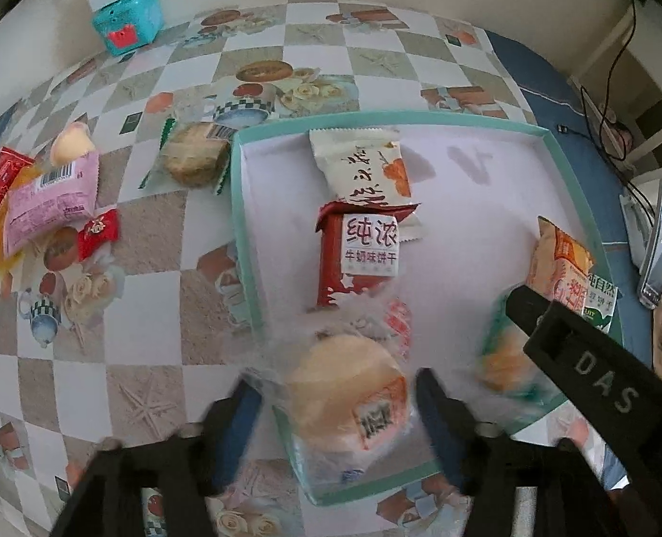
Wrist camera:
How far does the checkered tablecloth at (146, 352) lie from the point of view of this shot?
approximately 15.7 centimetres
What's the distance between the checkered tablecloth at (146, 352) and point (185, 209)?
approximately 10.0 centimetres
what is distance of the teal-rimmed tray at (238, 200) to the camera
approximately 16.0 centimetres
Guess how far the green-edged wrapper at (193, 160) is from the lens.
approximately 17.1 centimetres
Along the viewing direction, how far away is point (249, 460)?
approximately 14.5 centimetres
